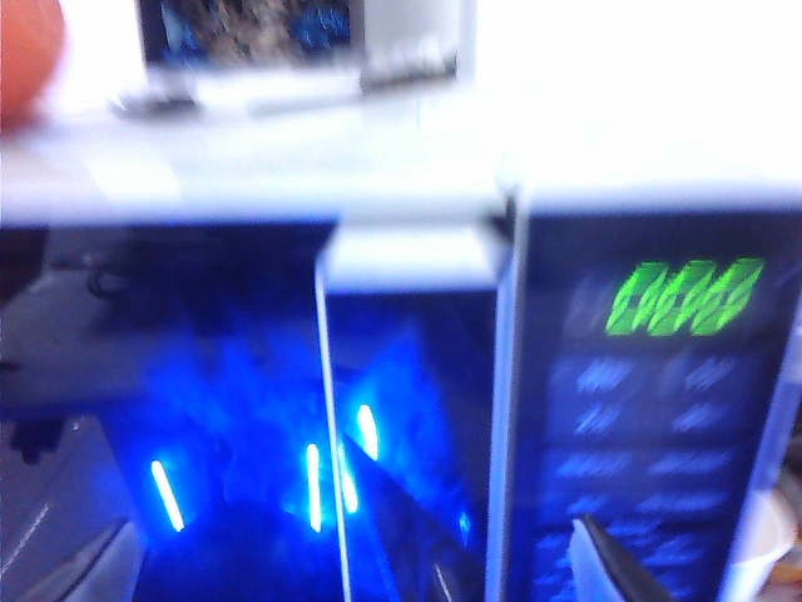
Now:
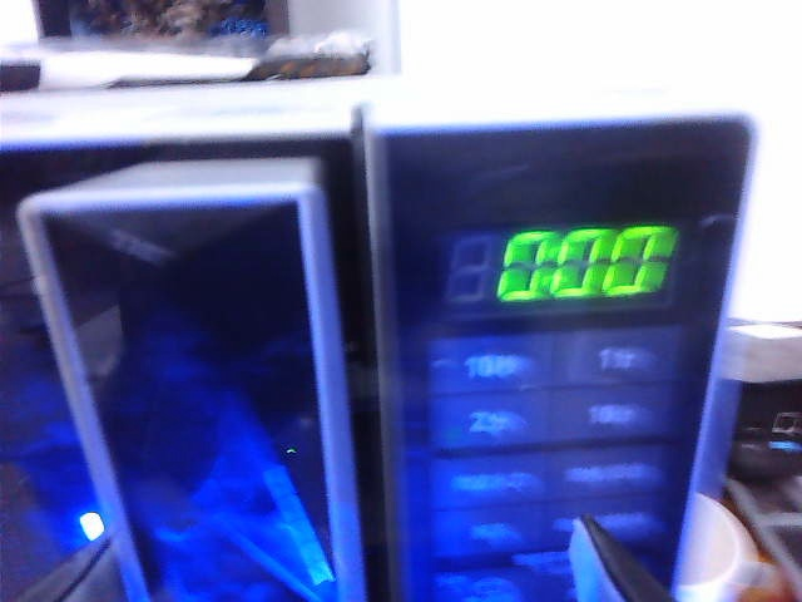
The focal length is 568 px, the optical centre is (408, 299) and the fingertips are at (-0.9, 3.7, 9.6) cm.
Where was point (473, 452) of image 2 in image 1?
[577, 445]
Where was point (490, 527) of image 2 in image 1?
[587, 500]
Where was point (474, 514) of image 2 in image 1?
[573, 491]
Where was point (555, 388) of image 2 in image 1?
[647, 399]
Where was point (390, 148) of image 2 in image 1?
[535, 227]
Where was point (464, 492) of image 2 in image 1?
[567, 474]
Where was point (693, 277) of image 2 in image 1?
[764, 323]
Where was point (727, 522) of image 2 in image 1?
[774, 513]
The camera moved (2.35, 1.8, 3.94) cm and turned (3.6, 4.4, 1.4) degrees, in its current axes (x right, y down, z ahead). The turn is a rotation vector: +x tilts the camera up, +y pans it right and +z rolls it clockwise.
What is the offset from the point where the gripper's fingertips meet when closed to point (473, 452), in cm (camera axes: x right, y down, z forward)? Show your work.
In image 1: (577, 445)
Lens distortion: small
Corrected for the turn = (577, 445) rotated by (-3.6, -4.4, -1.4) degrees = (537, 477)
Shift in x = 537 − 473 = 64 px
Pixels from centre = 537 − 408 = 129 px
Depth = (focal length × move right − pixels from centre × move ahead) / shift = (568 × 2.35 − 129 × 3.94) / 64 = (1334.8 − 508.26) / 64 = 826.54 / 64 = 12.9 cm
Right of the camera = (x − centre x) × depth / focal length = (473 − 408) × 12.9 / 568 = 1.5 cm
Down from the camera = (y − centre y) × depth / focal length = (452 − 299) × 12.9 / 568 = 3.5 cm
Offset = (right, down, depth) − fingertips = (1.5, 3.5, 12.9) − (-0.9, 3.7, 9.6) = (2.4, -0.2, 3.3) cm
Between the fingers? no
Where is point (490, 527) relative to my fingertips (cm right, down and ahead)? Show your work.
In image 1: (587, 500)
Lens distortion: small
Corrected for the turn = (587, 500) rotated by (-3.6, -4.4, -1.4) degrees = (549, 532)
Shift in x = 549 − 490 = 59 px
Pixels from centre = 549 − 408 = 141 px
Depth = (focal length × move right − pixels from centre × move ahead) / shift = (568 × 2.35 − 141 × 3.94) / 59 = (1334.8 − 555.54) / 59 = 779.26 / 59 = 13.2 cm
Right of the camera = (x − centre x) × depth / focal length = (490 − 408) × 13.2 / 568 = 1.9 cm
Down from the camera = (y − centre y) × depth / focal length = (527 − 299) × 13.2 / 568 = 5.3 cm
Offset = (right, down, depth) − fingertips = (1.9, 5.3, 13.2) − (-0.9, 3.7, 9.6) = (2.8, 1.6, 3.6) cm
Between the fingers? no
